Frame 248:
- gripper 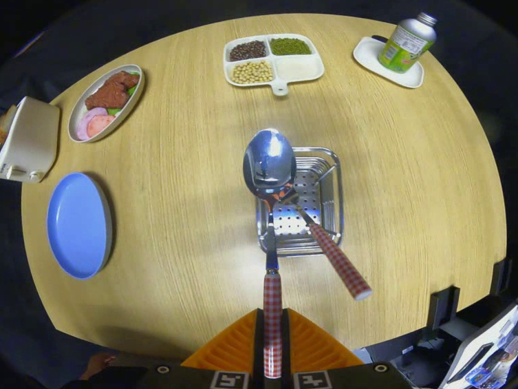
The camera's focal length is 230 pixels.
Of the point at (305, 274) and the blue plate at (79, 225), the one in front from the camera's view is the point at (305, 274).
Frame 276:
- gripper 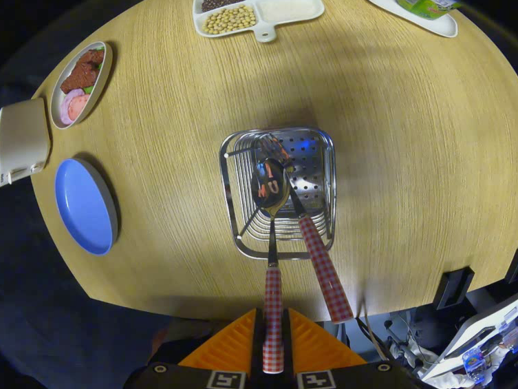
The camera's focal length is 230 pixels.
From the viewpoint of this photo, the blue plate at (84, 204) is 34.6 centimeters away.
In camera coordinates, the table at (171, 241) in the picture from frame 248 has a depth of 29.8 centimeters.
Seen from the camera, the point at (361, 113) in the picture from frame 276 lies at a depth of 20.8 centimeters.
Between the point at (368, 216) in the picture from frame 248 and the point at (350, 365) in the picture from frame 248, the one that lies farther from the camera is the point at (368, 216) in the picture from frame 248.
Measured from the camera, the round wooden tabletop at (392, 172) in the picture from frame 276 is 21.7 centimeters away.
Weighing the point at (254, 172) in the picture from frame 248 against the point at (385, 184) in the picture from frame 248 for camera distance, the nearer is the point at (254, 172) in the picture from frame 248.
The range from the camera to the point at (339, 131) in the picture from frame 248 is 29.4 centimeters.
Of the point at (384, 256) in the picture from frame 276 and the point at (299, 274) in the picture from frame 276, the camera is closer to the point at (384, 256) in the picture from frame 276.
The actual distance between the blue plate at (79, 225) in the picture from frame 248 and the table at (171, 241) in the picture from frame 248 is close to 21.4 centimeters.
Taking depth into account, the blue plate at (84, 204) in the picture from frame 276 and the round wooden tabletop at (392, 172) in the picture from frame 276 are 50.8 centimeters apart.
